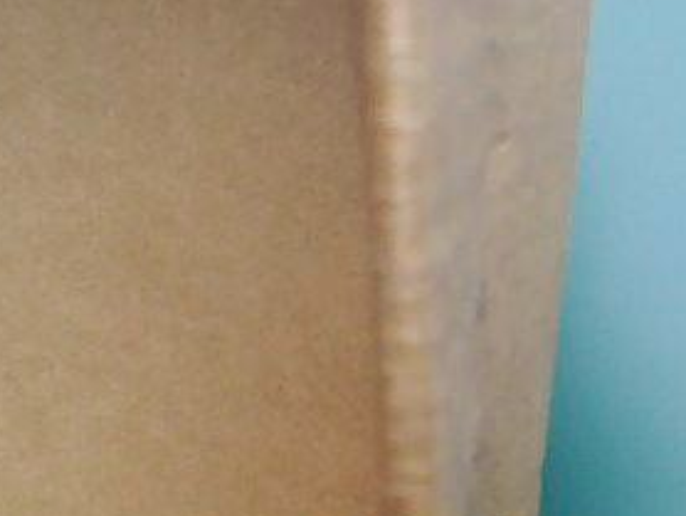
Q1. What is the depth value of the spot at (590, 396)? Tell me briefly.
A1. From where the picture was taken, the spot at (590, 396) is about 27.7 cm away.

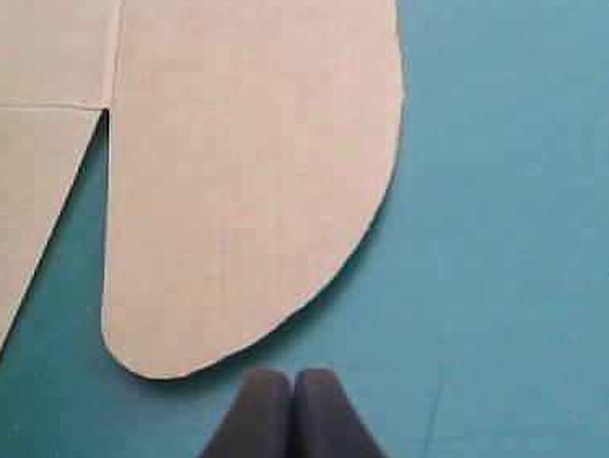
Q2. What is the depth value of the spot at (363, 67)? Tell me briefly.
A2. From where the picture was taken, the spot at (363, 67) is about 27.0 cm away.

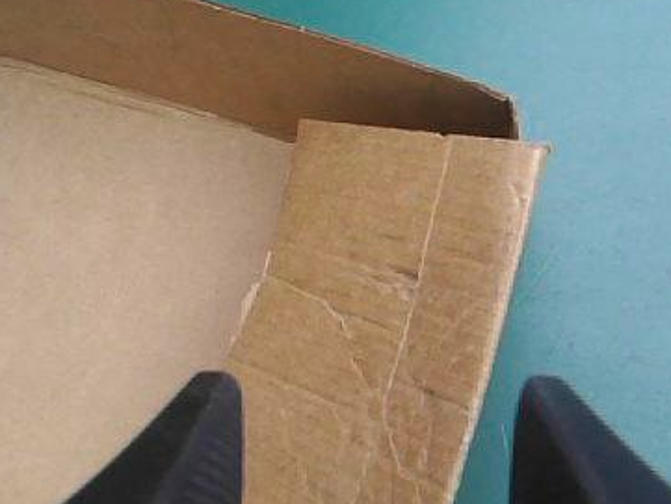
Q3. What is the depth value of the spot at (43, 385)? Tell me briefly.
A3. From where the picture was taken, the spot at (43, 385) is about 36.9 cm away.

